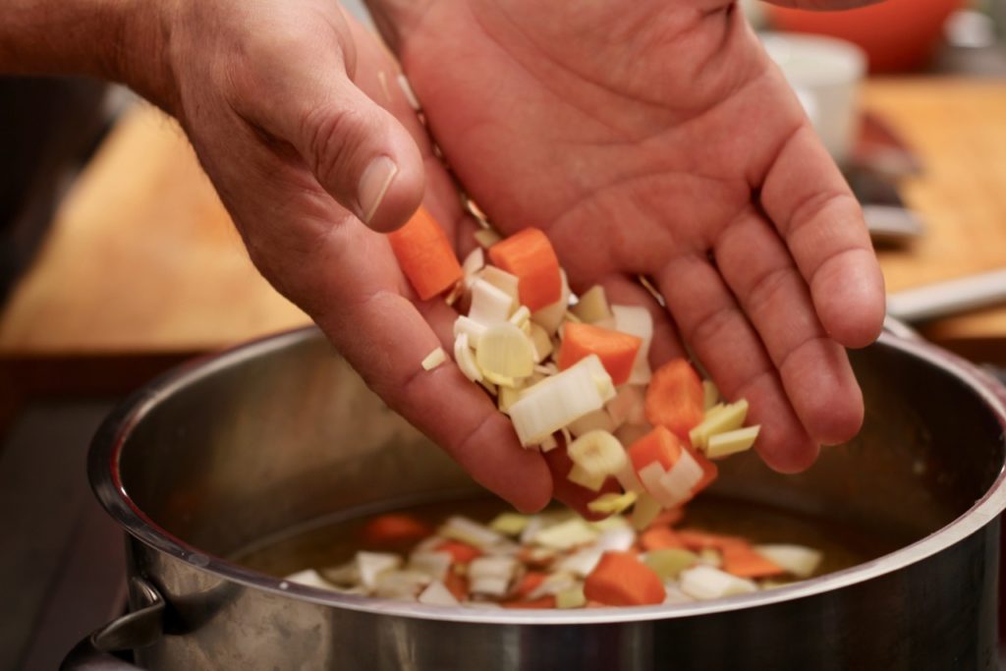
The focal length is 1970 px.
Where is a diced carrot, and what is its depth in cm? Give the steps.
Location: (425, 255)
Opposite edges: (410, 219), (442, 292)
Span in the image = sqrt((442 - 410)**2 + (292 - 219)**2) = 80 px
Actual span ~ 2.4 cm
Distance = focal length * actual span / span in the image = 1970 * 2.4 / 80 = 59.1 cm
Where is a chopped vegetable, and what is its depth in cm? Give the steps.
Location: (560, 401)
Opposite edges: (515, 428), (605, 372)
Span in the image = sqrt((605 - 515)**2 + (428 - 372)**2) = 106 px
Actual span ~ 3.1 cm
Distance = focal length * actual span / span in the image = 1970 * 3.1 / 106 = 57.6 cm
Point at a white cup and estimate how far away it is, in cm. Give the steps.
Location: (823, 83)
Opposite edges: (796, 33), (851, 152)
Span in the image = sqrt((851 - 796)**2 + (152 - 33)**2) = 131 px
Actual span ~ 6.9 cm
Distance = focal length * actual span / span in the image = 1970 * 6.9 / 131 = 103.8 cm
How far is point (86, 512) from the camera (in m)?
0.71
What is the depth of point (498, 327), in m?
0.58
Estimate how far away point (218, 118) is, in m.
0.56
